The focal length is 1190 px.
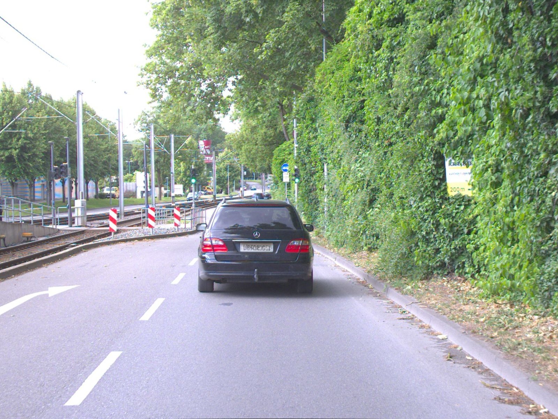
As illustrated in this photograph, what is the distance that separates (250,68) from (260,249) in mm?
28331

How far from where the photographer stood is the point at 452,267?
57.5 ft

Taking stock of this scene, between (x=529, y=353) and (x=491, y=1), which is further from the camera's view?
(x=491, y=1)

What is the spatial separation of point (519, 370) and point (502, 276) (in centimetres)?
503

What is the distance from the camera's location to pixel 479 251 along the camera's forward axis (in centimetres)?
1634

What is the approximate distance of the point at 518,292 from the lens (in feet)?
45.3

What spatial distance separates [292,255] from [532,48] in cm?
713

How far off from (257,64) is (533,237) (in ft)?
110

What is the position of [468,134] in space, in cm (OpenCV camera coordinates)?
(229, -89, 1441)

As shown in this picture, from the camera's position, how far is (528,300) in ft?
45.0

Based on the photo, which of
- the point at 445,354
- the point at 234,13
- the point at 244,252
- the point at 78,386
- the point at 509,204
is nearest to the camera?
the point at 78,386

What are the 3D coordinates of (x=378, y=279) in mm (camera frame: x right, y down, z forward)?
(1739, 1208, 20788)

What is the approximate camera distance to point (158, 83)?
50.9 meters

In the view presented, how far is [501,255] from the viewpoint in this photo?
45.8 feet

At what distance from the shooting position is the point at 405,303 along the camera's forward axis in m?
17.0

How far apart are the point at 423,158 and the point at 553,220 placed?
6213 millimetres

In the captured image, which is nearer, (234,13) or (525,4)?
(525,4)

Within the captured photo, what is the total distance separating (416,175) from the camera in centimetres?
1843

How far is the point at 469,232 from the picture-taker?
1711 cm

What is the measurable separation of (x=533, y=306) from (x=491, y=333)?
0.58 meters

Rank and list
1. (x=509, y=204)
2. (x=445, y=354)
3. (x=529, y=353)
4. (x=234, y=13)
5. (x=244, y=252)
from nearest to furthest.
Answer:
(x=529, y=353), (x=445, y=354), (x=509, y=204), (x=244, y=252), (x=234, y=13)

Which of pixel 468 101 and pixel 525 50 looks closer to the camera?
pixel 525 50

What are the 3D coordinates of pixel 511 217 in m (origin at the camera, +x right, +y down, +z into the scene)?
(2.64, 0.09, 13.56)
